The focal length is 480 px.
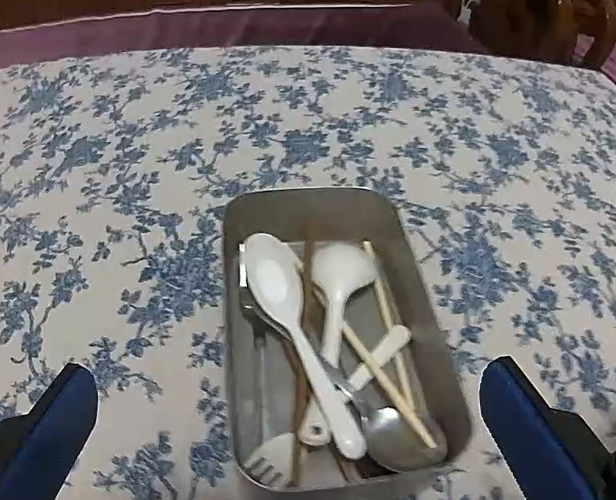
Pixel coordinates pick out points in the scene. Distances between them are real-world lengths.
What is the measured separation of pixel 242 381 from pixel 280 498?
9.3 cm

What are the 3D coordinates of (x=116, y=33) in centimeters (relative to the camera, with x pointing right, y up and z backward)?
(-45.2, 51.0, -98.2)

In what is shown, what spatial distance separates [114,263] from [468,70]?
22.29 inches

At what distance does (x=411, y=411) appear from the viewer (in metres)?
0.260

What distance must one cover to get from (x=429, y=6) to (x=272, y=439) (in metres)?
1.281

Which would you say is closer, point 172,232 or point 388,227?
point 388,227

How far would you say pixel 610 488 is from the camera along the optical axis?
0.066 m

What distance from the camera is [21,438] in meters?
0.078

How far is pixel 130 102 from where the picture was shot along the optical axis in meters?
0.529

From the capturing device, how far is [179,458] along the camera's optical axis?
0.252m

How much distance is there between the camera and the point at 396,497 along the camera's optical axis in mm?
234

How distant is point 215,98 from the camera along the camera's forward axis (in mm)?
540

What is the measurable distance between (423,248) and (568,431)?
308 millimetres

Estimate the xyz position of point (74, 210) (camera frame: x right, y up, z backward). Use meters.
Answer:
(-0.208, 0.034, -0.389)

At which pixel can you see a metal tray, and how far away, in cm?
[410, 298], 31.3 cm

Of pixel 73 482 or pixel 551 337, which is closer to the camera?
pixel 73 482

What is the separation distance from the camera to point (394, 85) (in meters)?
0.588

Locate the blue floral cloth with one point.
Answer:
(57,246)

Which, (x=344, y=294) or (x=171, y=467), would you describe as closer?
(x=171, y=467)
